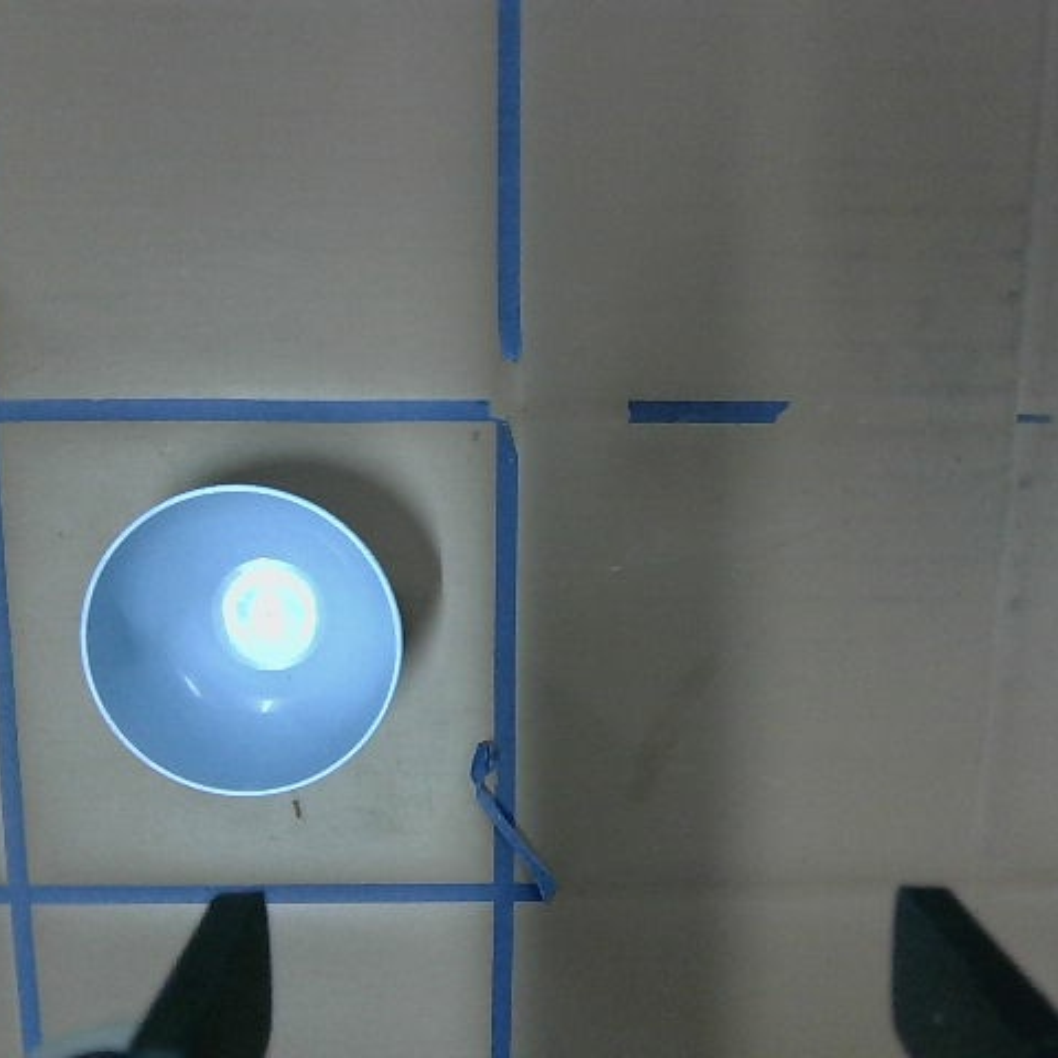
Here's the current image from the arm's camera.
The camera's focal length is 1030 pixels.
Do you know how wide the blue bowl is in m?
Approx. 0.133 m.
